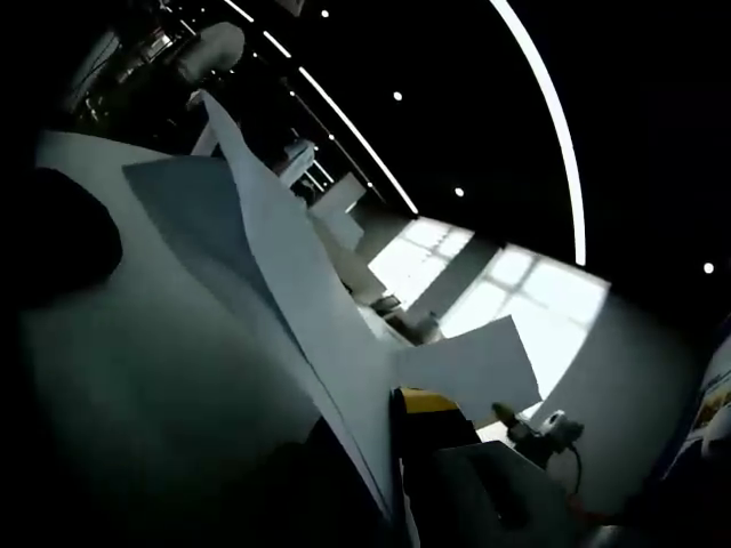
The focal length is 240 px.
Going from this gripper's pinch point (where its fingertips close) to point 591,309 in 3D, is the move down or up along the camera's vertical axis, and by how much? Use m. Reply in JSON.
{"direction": "down", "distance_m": 0.325}

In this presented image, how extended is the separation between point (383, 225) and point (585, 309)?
4570 mm

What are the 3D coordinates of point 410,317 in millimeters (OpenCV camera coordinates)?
(337, 591, 3294)

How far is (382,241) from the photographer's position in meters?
5.162

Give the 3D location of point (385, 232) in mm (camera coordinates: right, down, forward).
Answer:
(-16, -958, 5344)

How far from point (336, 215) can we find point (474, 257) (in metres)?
2.759

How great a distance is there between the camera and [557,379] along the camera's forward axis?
5.674 feet

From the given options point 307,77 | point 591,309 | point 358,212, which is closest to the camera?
point 591,309

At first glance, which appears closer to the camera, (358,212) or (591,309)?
(591,309)

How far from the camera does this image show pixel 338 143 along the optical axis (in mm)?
4624

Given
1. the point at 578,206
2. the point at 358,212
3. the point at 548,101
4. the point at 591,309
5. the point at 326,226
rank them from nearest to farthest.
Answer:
the point at 326,226, the point at 548,101, the point at 578,206, the point at 591,309, the point at 358,212

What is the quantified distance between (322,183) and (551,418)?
6.391 metres

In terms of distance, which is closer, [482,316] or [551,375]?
[551,375]

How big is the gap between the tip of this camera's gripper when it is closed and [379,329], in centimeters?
83.5

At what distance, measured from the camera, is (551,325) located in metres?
2.124

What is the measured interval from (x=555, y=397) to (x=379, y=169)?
16.108 ft

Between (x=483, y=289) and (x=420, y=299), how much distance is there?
3.043 ft

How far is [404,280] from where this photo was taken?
395.9 cm

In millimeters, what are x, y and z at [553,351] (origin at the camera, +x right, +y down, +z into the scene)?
(1706, 775, 1943)

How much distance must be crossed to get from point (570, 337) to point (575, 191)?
1449mm

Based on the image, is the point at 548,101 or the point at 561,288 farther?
the point at 561,288

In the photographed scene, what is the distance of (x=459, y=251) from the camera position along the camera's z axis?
362.1cm

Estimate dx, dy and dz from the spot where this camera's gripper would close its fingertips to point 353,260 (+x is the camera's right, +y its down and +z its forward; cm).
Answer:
(-11.8, -10.3, 75.8)

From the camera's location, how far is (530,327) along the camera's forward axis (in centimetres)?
227.5

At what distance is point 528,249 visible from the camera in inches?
113.69

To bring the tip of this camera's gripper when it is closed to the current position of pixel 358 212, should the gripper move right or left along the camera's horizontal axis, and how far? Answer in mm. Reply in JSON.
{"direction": "left", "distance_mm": 829}

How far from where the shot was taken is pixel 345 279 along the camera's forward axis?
3.079 ft
